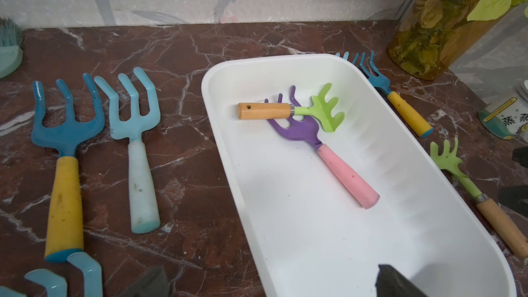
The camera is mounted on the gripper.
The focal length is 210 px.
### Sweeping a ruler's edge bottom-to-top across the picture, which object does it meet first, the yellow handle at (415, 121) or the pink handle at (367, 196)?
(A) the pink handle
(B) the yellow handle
A

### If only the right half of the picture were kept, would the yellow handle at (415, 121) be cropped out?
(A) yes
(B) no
B

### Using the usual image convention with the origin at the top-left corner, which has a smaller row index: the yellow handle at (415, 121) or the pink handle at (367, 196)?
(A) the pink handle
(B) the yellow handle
B

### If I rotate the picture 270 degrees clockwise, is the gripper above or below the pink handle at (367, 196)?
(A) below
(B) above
A

